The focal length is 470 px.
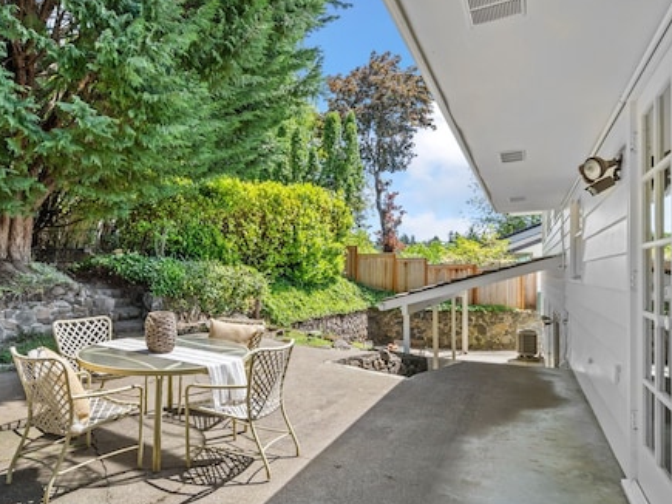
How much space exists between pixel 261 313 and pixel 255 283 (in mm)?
771

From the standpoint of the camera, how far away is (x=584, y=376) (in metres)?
5.19

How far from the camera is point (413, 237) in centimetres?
2581

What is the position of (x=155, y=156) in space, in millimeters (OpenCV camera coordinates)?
(-2315, -1206, 5863)

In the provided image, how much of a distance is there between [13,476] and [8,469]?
91 millimetres

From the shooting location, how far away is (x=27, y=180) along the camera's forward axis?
5.29 metres

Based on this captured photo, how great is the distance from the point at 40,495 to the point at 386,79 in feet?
82.7

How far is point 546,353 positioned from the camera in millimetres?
9936

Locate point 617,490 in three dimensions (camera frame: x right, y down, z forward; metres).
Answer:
(1.67, 1.44, 2.92)

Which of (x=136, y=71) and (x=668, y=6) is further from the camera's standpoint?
(x=136, y=71)

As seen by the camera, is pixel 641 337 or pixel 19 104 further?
pixel 19 104

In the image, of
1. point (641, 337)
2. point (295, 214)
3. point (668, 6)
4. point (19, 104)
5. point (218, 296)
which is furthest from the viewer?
point (295, 214)

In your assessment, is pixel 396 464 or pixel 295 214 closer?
pixel 396 464

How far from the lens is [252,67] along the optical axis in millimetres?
7208

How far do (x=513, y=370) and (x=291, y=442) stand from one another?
13.1 feet

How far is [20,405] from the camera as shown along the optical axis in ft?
12.9

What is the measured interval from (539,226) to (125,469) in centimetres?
1545

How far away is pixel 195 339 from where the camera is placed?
4033mm

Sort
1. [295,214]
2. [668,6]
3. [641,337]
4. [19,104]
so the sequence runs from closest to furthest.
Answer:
[668,6] → [641,337] → [19,104] → [295,214]

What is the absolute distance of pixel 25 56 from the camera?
5666mm

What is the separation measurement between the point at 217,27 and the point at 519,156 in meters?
4.41

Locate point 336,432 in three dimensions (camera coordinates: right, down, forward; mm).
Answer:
(-10, 1473, 3801)

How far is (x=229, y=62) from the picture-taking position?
266 inches
